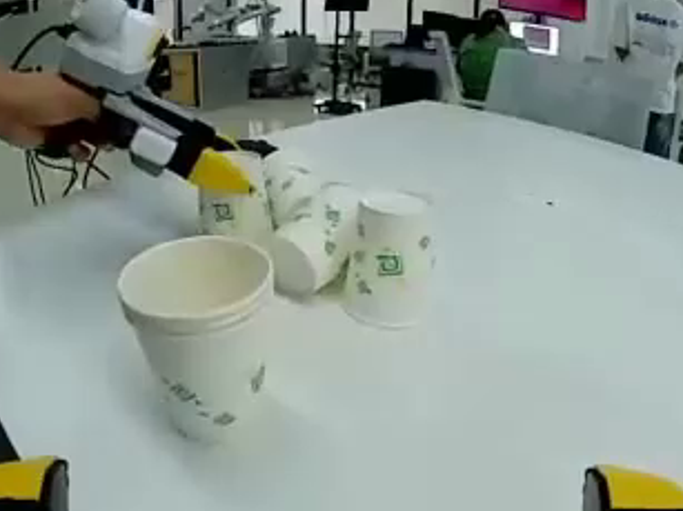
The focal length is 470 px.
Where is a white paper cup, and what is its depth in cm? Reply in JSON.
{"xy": [228, 216], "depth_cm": 38.1}
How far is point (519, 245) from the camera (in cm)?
45.8
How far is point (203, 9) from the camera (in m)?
4.735
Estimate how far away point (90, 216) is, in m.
0.515
